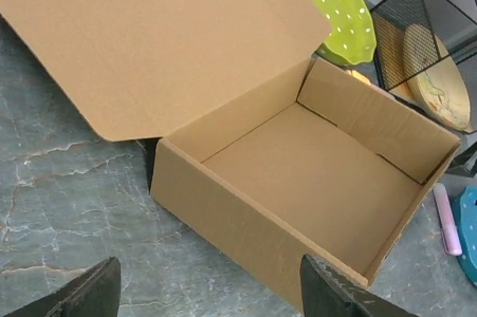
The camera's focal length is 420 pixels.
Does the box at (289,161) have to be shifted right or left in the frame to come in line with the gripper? Left.
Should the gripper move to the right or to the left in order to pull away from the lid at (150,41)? Right.
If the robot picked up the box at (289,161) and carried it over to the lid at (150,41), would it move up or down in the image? Up.
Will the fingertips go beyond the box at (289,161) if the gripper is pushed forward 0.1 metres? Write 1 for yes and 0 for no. 0
